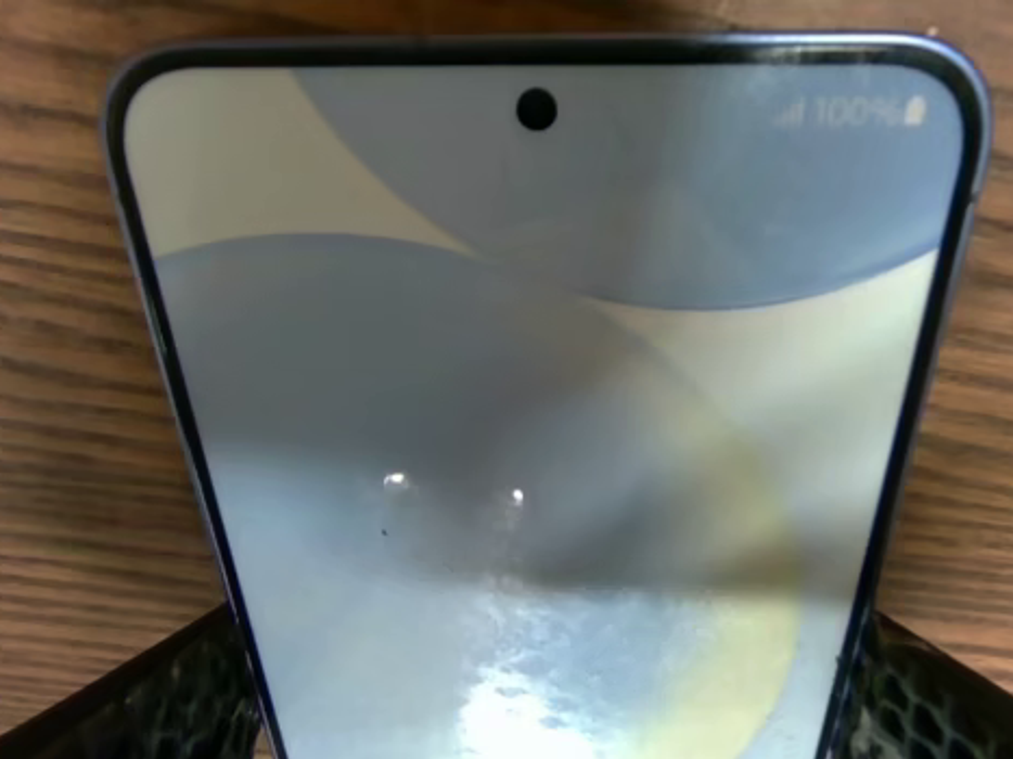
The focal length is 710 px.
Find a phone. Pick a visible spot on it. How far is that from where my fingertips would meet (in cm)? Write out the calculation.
Where the fingertips would meet: at (551, 642), depth ≈ 9.5 cm
Phone: at (545, 267), depth ≈ 6.6 cm
Ahead = object depth - fingertip depth = 6.6 - 9.5 = -2.9 cm
Right of the fingertips ≈ 0.0 cm
Down from the fingertips ≈ -4.5 cm
Distance = √(ahead² + right² + down²) = √((-2.9)² + 0.0² + (-4.5)²) = 5.4 cm
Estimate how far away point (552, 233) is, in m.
0.064
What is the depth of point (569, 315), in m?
0.068
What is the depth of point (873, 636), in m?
0.086
